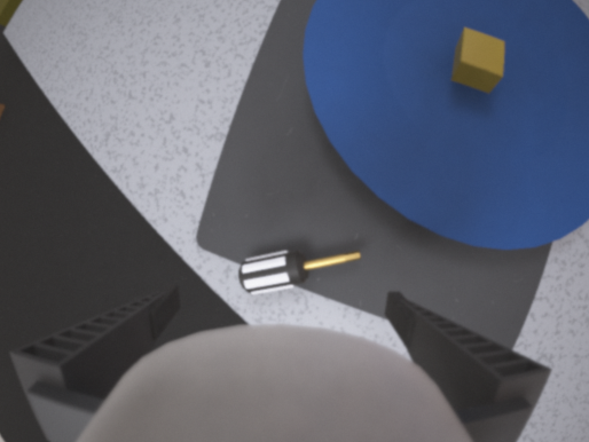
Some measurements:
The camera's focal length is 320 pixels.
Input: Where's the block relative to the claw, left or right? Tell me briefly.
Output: Right for the block.
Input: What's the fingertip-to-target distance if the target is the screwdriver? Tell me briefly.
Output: About 5.2 centimeters.
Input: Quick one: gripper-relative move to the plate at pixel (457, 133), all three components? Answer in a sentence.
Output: It needs 11.8 centimeters to the right, 9.3 centimeters up and 5.7 centimeters forward.
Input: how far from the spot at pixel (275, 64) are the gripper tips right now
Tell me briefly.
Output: Approximately 18.1 centimeters.
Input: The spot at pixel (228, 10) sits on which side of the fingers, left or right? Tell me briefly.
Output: Left, as far as I can tell.
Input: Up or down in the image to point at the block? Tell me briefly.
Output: Should be up.
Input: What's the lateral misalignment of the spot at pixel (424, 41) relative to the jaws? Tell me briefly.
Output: I'd say 10.4 centimeters to the right.
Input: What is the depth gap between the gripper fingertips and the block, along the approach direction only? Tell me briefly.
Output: About 3.3 centimeters, forward only.
